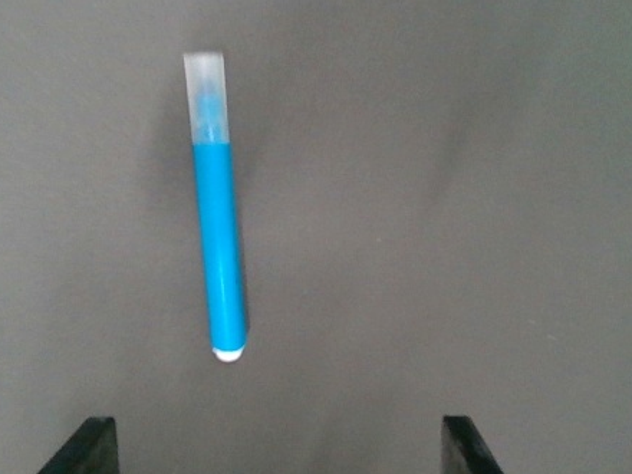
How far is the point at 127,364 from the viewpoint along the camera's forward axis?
246mm

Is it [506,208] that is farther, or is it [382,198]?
[506,208]

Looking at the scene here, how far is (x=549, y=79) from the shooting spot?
0.288 metres

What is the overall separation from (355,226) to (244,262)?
56 mm

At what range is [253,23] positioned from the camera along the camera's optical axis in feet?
0.751

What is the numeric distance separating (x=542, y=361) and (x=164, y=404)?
8.81 inches

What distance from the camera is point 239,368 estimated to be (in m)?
0.267

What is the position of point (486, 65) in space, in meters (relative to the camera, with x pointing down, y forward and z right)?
(-0.084, 0.273, 0.083)

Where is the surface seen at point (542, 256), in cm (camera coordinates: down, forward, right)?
(1.1, 31.7, 12.8)

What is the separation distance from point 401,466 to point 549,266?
0.143 meters

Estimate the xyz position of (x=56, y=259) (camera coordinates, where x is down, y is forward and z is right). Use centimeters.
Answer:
(0.9, 22.5, -10.6)

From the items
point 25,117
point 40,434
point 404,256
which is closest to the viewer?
point 25,117

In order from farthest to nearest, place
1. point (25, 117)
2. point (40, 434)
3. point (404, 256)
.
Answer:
1. point (404, 256)
2. point (40, 434)
3. point (25, 117)

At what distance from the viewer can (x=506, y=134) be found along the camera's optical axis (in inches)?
11.32

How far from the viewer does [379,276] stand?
0.926 feet

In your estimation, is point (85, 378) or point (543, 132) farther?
point (543, 132)

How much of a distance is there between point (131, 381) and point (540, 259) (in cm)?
22.8

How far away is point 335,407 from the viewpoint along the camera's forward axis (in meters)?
0.293

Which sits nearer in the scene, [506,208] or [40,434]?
[40,434]

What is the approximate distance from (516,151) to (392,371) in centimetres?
13.4

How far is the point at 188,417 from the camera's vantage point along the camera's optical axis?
264 mm

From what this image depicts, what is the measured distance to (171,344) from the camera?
0.252 metres

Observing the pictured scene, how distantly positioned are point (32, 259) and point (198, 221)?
0.224 feet
